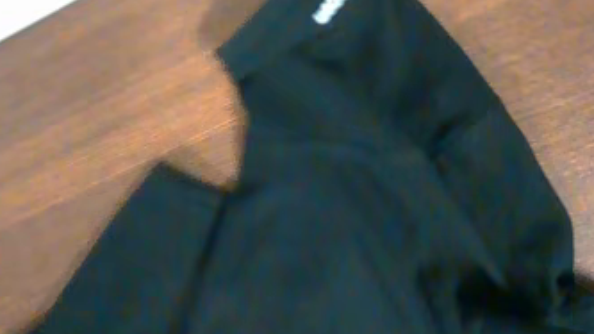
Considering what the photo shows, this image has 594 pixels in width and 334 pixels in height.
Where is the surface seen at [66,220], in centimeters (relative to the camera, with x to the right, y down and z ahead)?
(-18.1, 4.2, 46.1)

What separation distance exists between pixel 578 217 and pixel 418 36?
15.0cm

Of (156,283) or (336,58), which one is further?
(156,283)

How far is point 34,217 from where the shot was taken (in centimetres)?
46.9

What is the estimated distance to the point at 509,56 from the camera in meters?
0.367

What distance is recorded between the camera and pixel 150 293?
420 millimetres

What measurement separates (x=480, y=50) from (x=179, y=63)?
0.217 metres

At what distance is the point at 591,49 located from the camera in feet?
1.156

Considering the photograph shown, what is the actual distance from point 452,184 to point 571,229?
0.253 ft

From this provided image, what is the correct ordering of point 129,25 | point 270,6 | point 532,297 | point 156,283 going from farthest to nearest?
point 129,25, point 156,283, point 270,6, point 532,297

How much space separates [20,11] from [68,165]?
0.415 ft

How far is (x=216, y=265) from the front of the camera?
40.1 centimetres

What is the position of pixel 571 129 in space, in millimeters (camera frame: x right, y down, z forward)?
(171, -23, 354)

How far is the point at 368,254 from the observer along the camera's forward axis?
37.3cm

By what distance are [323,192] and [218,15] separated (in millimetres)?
155

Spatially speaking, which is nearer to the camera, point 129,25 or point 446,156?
point 446,156

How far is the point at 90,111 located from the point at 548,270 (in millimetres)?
350

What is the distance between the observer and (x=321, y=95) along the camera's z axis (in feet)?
1.238

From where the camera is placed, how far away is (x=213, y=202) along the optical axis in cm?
41.5

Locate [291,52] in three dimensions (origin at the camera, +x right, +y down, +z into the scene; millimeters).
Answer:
(-3, -74, 377)

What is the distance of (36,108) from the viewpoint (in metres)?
0.472

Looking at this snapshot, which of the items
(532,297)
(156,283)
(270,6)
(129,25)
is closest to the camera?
(532,297)

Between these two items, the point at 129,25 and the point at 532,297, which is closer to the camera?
the point at 532,297
